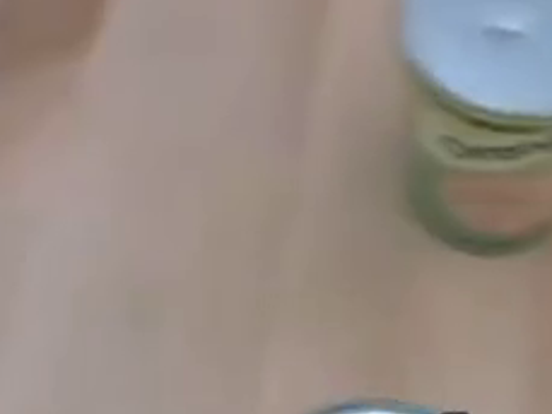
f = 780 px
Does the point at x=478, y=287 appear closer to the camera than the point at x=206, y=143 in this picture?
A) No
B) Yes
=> B
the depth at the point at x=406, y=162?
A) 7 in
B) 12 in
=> B
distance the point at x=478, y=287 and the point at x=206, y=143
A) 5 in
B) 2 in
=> A
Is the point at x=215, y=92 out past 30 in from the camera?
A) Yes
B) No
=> B
